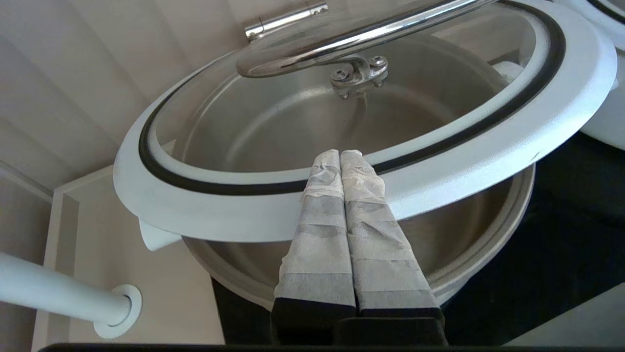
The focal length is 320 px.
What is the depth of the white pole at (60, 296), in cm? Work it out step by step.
Actual size ≈ 3.2 cm
Edge pixels: (55, 312), (67, 276)
Size in pixels = sqrt((67 - 55)^2 + (312 - 276)^2) = 38 px
Distance from the camera = focal length * actual size / size in pixels = 320 * 3.2 / 38 = 26.9 cm
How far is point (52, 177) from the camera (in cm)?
45.5
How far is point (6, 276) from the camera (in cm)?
24.1
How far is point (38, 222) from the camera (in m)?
0.435
